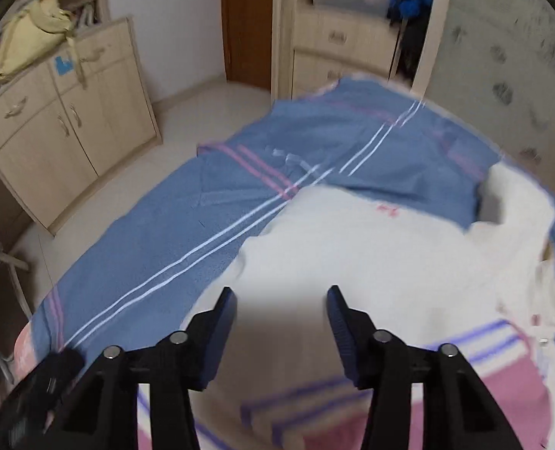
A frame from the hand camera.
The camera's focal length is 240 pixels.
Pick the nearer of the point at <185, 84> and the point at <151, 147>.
point at <151, 147>
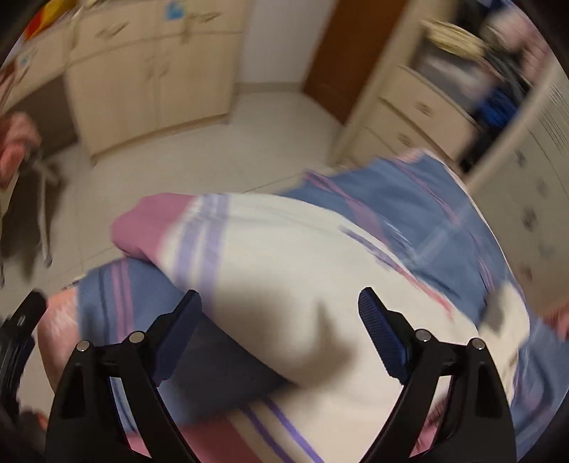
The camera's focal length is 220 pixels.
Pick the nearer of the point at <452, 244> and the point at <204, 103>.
point at <452, 244>
